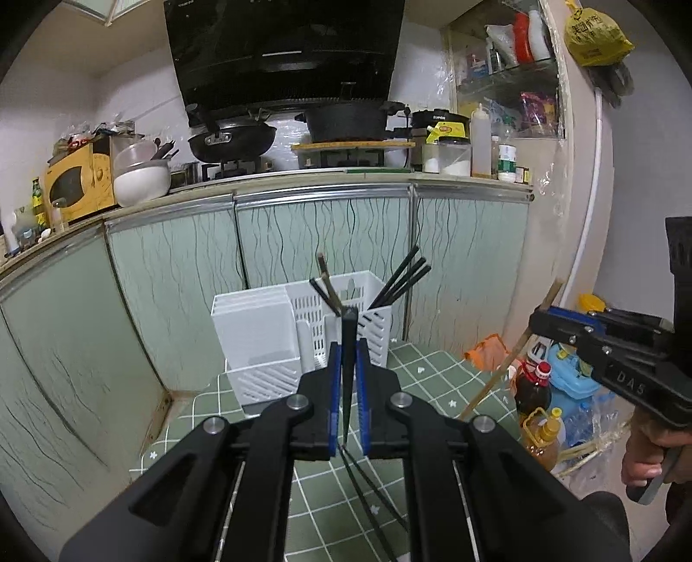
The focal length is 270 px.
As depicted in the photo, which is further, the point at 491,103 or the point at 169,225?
the point at 491,103

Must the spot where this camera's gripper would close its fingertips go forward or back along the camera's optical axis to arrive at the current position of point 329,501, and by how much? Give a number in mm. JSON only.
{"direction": "forward", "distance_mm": 118}

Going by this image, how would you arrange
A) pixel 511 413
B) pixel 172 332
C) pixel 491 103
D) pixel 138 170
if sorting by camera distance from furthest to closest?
pixel 491 103, pixel 172 332, pixel 138 170, pixel 511 413

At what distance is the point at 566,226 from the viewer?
55.6 cm

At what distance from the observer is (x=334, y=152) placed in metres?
0.874

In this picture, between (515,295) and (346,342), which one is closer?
(346,342)

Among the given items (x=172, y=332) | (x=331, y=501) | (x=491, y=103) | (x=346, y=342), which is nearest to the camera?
(x=346, y=342)

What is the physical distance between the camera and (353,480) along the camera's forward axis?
275mm

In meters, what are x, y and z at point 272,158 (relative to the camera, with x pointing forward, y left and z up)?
(1.068, 0.328, 0.576)

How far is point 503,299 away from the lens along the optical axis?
83.4 centimetres

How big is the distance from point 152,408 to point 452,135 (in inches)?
58.78

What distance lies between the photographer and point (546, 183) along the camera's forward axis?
23.00 inches

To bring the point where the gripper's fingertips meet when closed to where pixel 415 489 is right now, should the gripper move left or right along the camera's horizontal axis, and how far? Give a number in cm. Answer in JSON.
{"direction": "right", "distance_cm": 1.6}

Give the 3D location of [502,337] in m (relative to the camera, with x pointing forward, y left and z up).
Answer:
(0.919, -0.626, -0.204)

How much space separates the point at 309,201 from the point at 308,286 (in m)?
0.310

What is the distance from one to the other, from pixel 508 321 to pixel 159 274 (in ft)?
3.950

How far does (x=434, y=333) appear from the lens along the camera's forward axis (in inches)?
32.82

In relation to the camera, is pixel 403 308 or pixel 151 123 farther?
pixel 151 123

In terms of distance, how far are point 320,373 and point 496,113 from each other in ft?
4.011

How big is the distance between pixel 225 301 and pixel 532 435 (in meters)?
0.685

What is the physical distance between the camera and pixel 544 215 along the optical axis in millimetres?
645

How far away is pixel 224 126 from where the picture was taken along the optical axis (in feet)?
2.116

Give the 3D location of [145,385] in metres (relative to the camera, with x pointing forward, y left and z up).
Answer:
(0.698, 0.712, -0.351)

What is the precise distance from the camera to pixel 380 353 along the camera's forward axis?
395mm

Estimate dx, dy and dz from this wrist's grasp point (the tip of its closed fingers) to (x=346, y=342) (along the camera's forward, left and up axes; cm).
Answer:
(-1.7, -0.1, 1.0)

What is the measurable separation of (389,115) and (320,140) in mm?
267

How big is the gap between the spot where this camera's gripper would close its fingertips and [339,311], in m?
0.202
